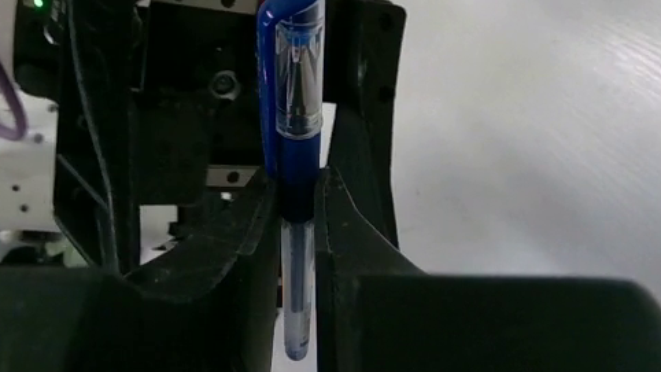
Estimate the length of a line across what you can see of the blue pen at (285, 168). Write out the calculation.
Real size ≈ 1.2 cm
Endpoints: (266, 168), (318, 168)
Size in the image = 318 − 266 = 52 px
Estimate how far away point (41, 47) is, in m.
0.254
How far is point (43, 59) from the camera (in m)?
0.256
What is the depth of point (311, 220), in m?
0.101
